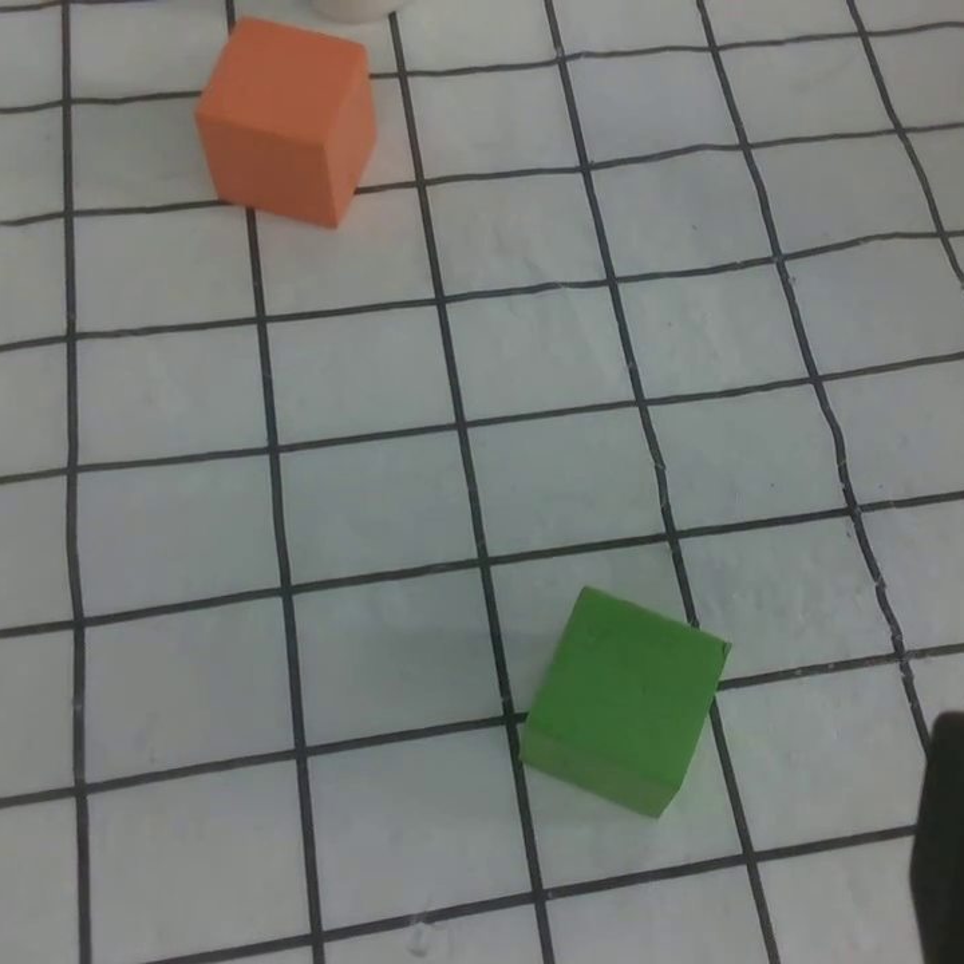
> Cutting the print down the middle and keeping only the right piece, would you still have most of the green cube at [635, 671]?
yes
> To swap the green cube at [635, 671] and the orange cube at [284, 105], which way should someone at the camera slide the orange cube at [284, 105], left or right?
right
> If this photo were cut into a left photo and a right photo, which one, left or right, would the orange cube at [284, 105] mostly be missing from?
right
